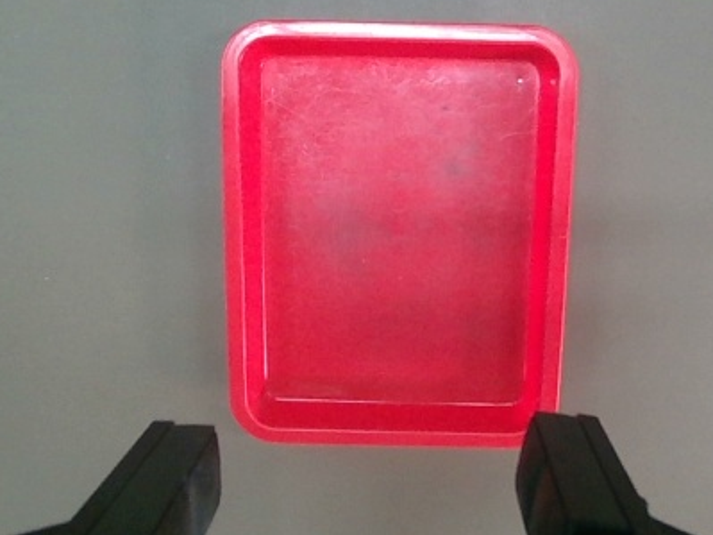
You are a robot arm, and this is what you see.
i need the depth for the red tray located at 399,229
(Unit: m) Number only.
0.558
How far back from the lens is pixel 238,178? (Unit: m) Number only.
0.538
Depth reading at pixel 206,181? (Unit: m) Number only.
0.566
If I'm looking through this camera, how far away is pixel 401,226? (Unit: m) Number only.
0.557
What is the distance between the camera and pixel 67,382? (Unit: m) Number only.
0.622
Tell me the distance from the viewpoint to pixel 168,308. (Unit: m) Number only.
0.596
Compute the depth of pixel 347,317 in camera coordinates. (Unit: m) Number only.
0.581
